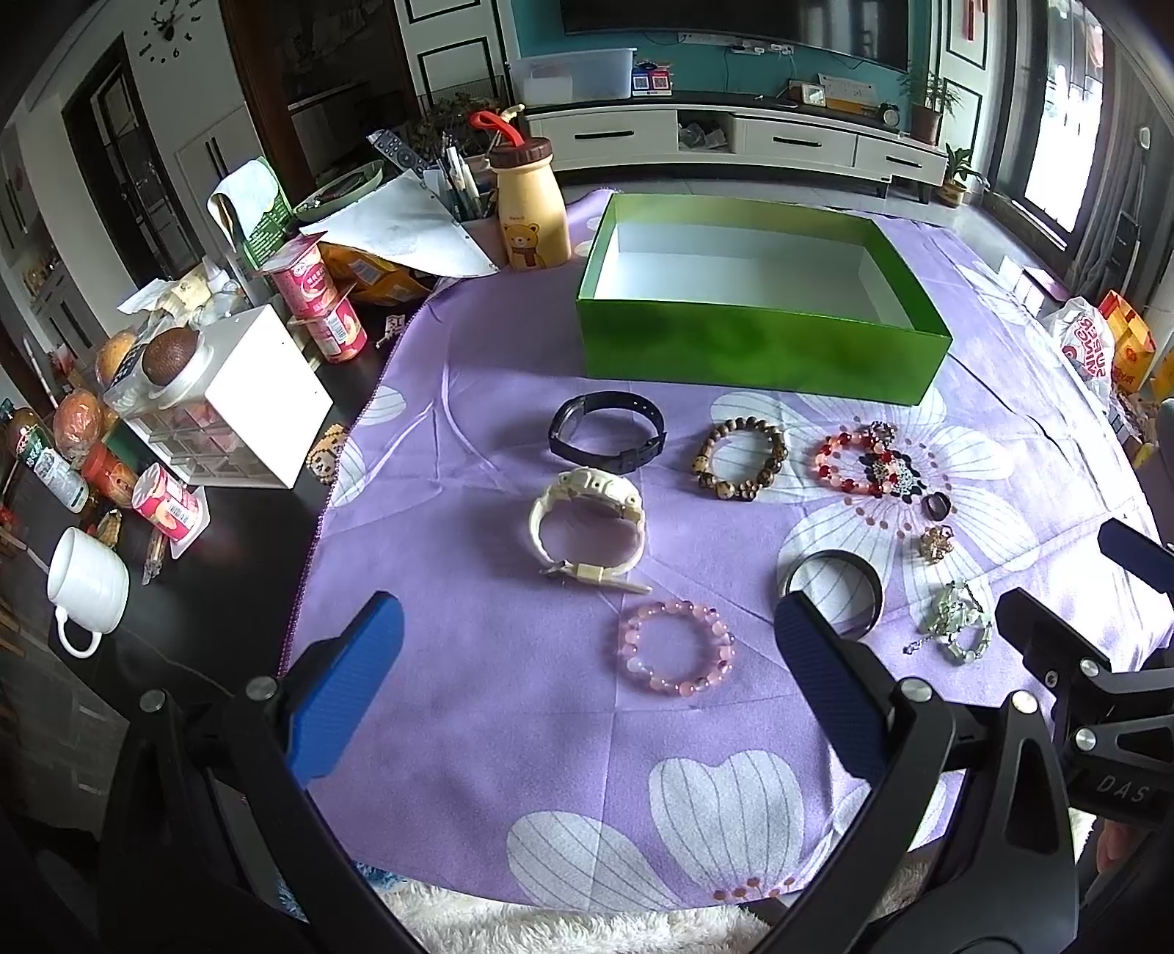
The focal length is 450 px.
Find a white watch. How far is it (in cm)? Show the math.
Position in the image: (605, 488)
Endpoints: (584, 582), (605, 471)
Size in pixels = √((605 − 584)² + (582 − 471)²) = 113 px
Physical size ≈ 5.9 cm
Distance = focal length × physical size ÷ size in pixels = 450 × 5.9 ÷ 113 = 23.5 cm
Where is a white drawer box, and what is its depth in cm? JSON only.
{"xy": [792, 144], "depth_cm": 142.5}
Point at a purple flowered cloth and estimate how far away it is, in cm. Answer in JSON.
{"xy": [503, 766], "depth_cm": 19.0}
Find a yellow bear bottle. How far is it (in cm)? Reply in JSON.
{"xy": [532, 210], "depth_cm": 39.4}
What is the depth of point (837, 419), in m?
0.29
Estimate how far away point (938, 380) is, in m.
0.31
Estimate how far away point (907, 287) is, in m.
0.29
